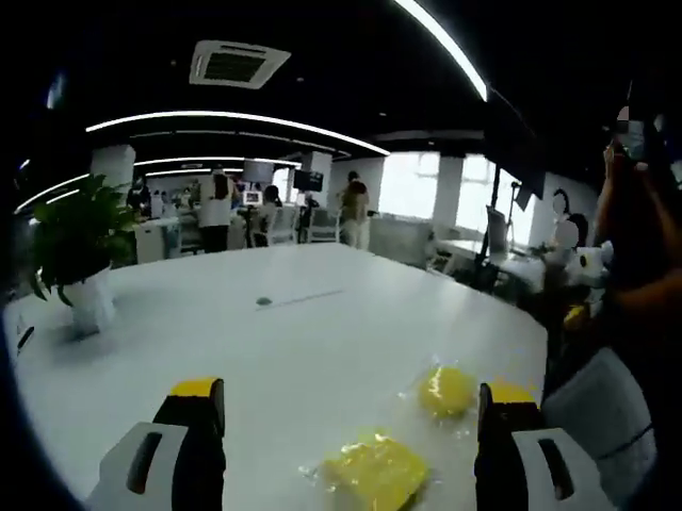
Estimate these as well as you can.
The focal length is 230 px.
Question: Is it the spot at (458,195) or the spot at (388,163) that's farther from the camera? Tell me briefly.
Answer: Farther: the spot at (388,163)

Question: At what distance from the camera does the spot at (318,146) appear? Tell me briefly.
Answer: 5.17 metres.

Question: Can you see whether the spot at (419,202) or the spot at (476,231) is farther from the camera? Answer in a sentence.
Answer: My answer is the spot at (419,202).

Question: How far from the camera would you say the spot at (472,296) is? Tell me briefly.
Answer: Maybe 0.72 metres.

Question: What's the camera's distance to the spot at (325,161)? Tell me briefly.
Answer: Roughly 5.98 metres from the viewpoint.

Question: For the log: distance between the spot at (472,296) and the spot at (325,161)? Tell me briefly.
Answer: Looks like 6.45 metres.

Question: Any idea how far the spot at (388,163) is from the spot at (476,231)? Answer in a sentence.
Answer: I'd say 2.93 metres.

